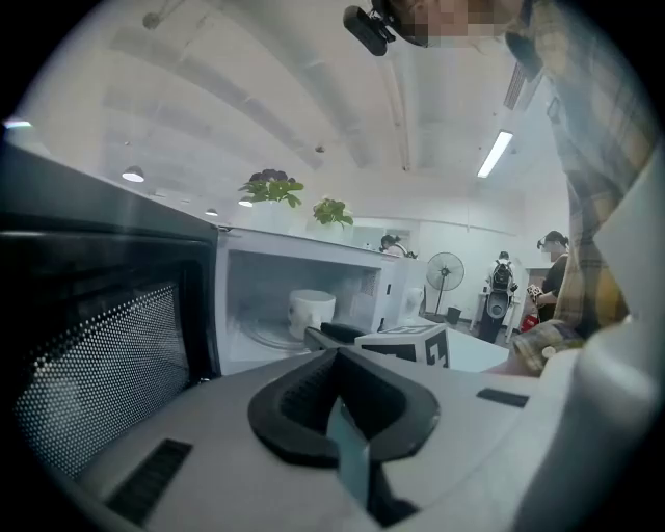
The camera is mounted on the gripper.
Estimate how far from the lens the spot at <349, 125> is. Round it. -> 246 centimetres
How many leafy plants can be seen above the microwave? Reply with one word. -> Two
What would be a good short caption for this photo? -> Gripper at an open microwave
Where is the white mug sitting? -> The white mug is inside the open microwave.
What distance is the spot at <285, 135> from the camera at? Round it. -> 289 centimetres
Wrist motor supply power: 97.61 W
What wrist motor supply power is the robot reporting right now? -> 97.61 W
